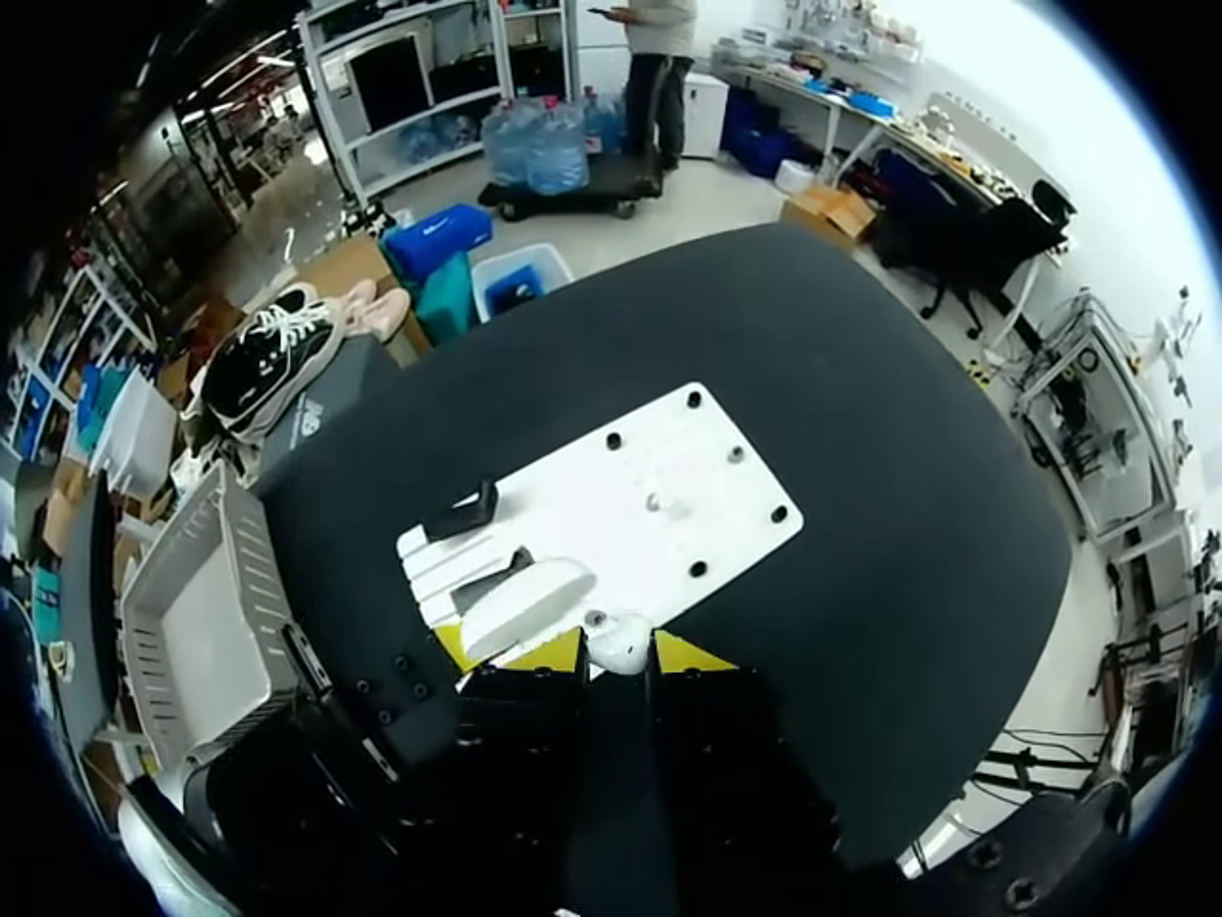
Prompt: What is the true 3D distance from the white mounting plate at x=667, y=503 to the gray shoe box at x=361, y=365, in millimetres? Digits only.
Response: 555

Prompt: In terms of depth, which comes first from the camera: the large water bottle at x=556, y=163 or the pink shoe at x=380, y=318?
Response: pink shoe

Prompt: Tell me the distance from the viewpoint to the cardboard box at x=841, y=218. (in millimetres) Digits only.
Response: 1433

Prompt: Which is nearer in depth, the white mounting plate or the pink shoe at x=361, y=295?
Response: white mounting plate

